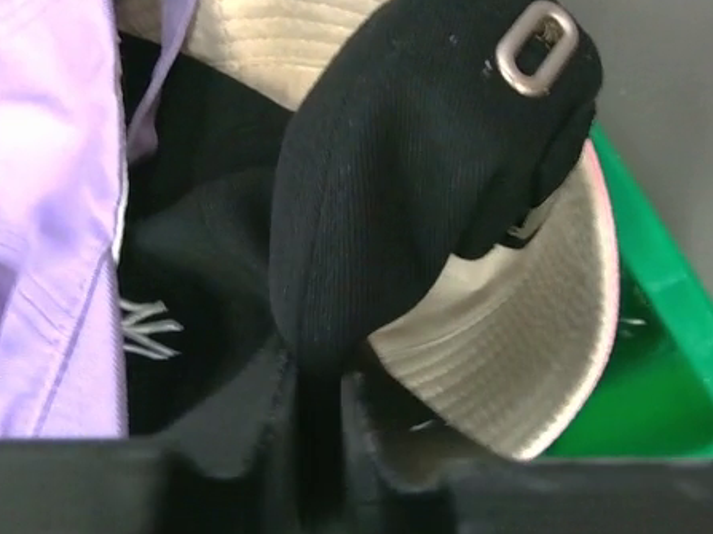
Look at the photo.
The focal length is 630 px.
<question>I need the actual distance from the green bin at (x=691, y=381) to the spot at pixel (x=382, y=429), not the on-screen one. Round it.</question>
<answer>5 inches.</answer>
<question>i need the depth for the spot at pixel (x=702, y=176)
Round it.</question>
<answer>8 inches.</answer>
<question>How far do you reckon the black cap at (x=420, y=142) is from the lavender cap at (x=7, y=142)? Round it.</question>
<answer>6 inches.</answer>
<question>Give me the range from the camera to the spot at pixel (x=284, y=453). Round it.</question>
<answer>4 inches.</answer>
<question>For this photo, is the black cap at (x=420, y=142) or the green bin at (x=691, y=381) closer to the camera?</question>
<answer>The black cap.</answer>
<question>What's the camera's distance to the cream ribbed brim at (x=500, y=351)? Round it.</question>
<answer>8 inches.</answer>
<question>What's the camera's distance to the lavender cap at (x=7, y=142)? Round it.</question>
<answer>7 inches.</answer>
